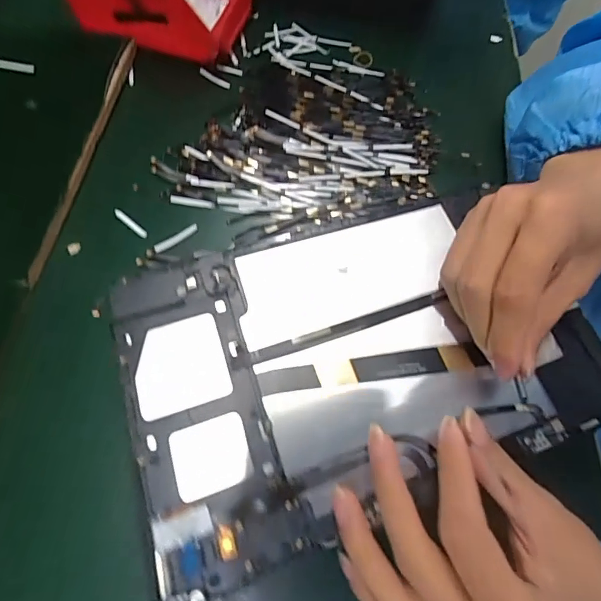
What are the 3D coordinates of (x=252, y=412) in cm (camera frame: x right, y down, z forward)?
(-2.2, 5.1, 22.1)

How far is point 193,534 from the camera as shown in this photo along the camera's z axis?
19.9 cm

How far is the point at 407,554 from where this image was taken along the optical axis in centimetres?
18.8

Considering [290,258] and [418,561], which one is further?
[290,258]

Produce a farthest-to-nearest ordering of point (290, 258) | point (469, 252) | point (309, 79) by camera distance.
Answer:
1. point (309, 79)
2. point (290, 258)
3. point (469, 252)

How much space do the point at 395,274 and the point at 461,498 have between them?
0.116 m

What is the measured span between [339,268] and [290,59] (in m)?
0.247

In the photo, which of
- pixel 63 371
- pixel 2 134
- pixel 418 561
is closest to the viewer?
pixel 418 561

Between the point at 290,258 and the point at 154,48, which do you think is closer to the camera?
the point at 290,258

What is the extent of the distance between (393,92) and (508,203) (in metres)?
0.228

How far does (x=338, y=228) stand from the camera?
10.33 inches

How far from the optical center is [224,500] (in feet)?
0.677

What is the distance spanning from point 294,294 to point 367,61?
26.8 centimetres

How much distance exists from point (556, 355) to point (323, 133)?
0.762 feet

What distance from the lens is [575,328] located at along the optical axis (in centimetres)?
24.0

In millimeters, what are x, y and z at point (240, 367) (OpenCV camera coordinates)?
(-28, 31, 229)

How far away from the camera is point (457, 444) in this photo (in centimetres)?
19.4

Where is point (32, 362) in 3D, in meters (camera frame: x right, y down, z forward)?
(-0.154, 0.034, 0.278)

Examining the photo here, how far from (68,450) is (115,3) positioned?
33.4cm

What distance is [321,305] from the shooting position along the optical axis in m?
0.243

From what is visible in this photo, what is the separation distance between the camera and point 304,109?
364 millimetres

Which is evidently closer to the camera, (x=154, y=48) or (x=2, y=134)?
(x=154, y=48)

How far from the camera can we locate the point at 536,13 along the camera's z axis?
761 millimetres
